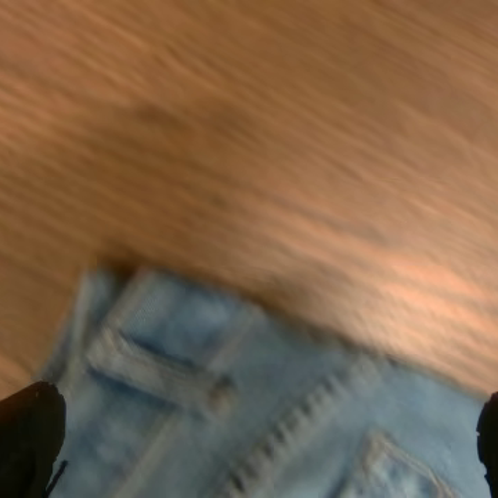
I want to add a text label beside the back pocket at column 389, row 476 on its side facing the gripper. Should it go to the left or right of the back pocket?
left
If someone wants the gripper to touch the back pocket, which way, left or right, should they move it in the camera's view?
right
